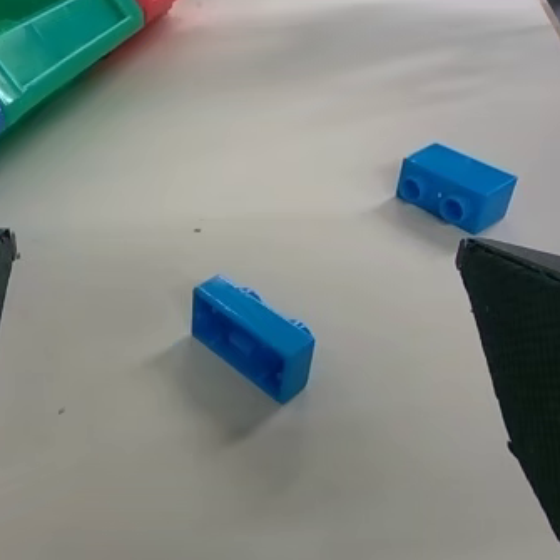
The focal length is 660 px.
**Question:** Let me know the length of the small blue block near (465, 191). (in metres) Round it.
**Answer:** 0.04 meters.

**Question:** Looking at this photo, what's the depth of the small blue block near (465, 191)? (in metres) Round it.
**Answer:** 0.21 meters.

